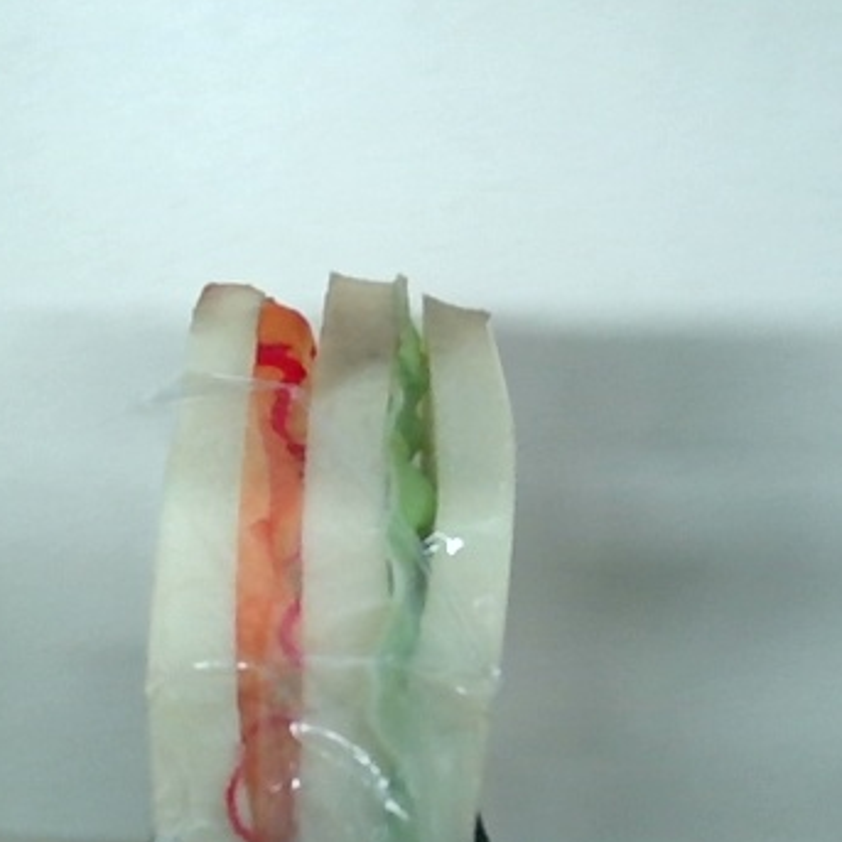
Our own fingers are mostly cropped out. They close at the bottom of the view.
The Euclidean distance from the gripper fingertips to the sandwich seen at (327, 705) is 6.4 cm.
